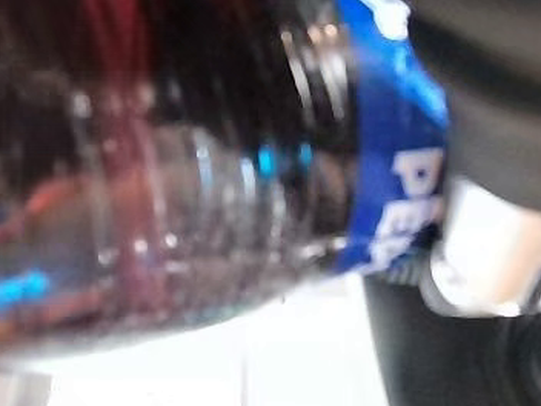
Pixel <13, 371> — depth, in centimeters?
7.0 centimeters.

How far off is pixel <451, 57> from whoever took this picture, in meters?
0.061 meters.

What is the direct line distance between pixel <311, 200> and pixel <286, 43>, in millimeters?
24 millimeters.

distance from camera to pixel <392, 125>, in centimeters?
7.5 centimeters.

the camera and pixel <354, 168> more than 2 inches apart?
Yes.

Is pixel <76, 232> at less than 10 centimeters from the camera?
Yes.

